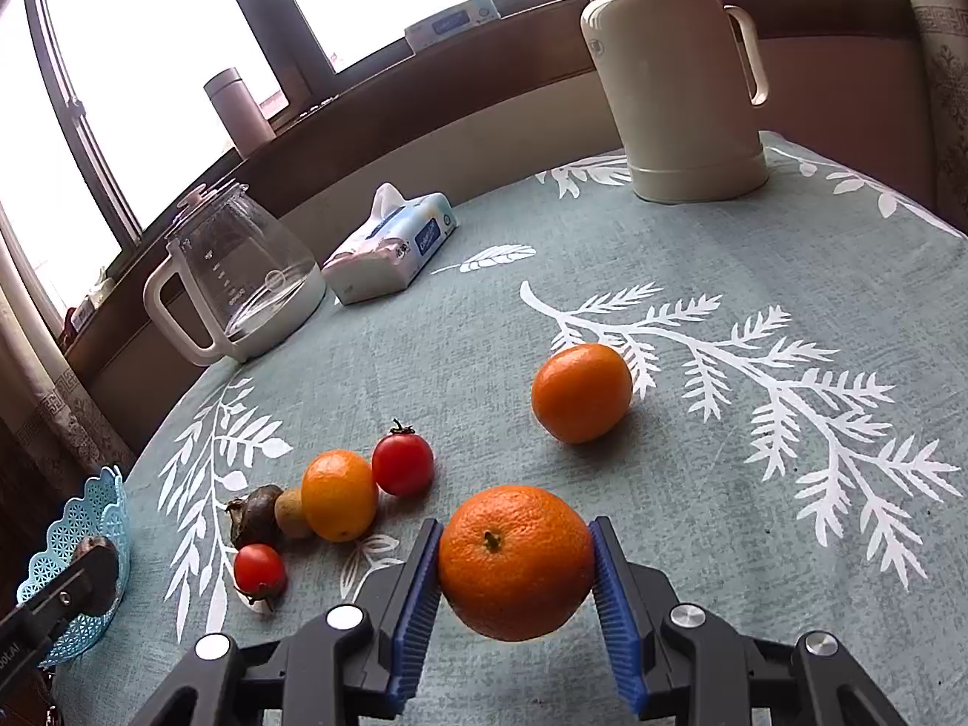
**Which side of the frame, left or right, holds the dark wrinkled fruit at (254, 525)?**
Left.

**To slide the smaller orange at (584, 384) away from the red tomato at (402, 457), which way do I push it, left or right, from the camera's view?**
Right.

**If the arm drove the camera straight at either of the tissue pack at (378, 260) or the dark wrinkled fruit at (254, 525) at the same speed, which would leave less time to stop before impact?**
The dark wrinkled fruit.

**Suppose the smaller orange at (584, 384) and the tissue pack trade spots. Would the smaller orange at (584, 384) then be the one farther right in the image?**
No.

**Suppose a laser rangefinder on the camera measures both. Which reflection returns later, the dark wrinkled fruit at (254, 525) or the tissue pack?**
The tissue pack.

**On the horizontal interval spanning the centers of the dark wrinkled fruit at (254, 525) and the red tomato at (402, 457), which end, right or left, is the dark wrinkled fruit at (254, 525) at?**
Left.

